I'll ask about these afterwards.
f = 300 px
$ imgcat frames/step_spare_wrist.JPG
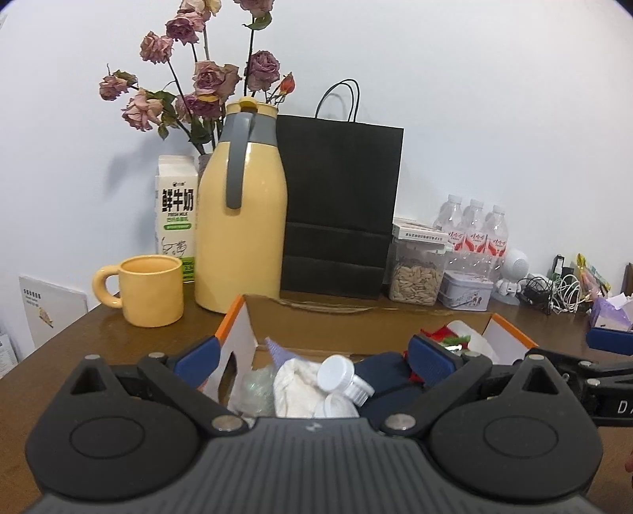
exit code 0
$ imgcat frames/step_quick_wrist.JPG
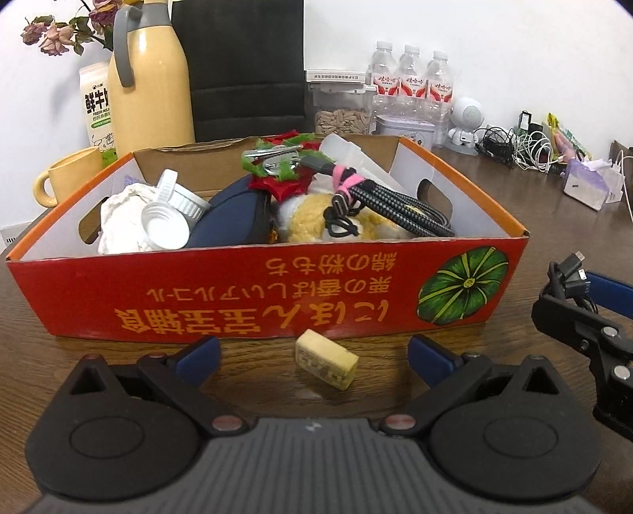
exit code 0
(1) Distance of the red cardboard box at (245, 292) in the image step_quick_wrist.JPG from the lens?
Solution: Roughly 13.9 cm from the viewpoint.
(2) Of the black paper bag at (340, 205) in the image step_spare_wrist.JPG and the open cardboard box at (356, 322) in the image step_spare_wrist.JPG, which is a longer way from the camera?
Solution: That would be the black paper bag.
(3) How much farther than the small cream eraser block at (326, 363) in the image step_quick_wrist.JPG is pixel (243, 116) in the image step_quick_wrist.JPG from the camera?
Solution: Roughly 34.6 cm farther from the camera.
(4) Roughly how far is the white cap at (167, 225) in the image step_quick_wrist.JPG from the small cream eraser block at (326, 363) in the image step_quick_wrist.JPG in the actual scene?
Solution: It comes to 14.8 cm.
